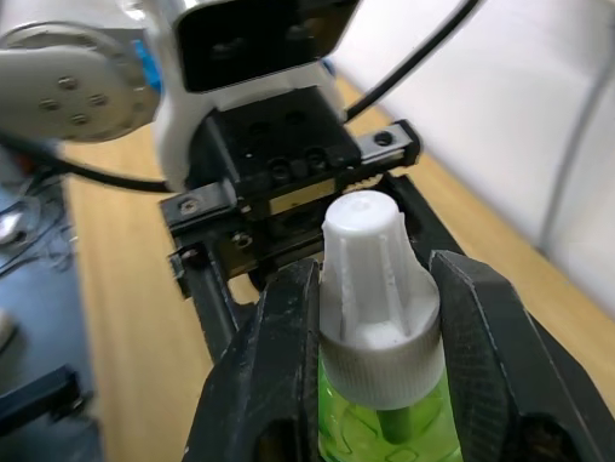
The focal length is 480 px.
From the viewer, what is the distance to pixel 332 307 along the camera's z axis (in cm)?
9.0

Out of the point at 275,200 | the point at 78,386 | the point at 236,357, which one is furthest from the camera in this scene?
the point at 78,386

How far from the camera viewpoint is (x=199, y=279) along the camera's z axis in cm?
12.9

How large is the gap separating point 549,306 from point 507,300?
0.23m

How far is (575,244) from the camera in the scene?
0.30 m

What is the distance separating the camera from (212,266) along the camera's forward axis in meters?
0.13

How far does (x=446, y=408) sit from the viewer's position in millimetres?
100

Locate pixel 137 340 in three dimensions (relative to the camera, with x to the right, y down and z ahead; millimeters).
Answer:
(-105, 68, 301)

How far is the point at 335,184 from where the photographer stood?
0.14 meters

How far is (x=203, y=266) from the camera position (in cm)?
13.1

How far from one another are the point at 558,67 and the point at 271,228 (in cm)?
21.1

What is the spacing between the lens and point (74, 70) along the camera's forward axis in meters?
0.17

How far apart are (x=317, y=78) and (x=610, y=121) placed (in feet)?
0.60

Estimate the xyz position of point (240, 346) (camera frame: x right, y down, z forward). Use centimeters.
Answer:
(-1.0, 1.7, 7.2)

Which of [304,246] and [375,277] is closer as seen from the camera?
[375,277]

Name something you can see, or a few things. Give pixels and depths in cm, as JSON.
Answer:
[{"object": "white cap", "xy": [367, 266], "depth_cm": 8.2}]

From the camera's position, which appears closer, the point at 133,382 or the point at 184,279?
the point at 184,279
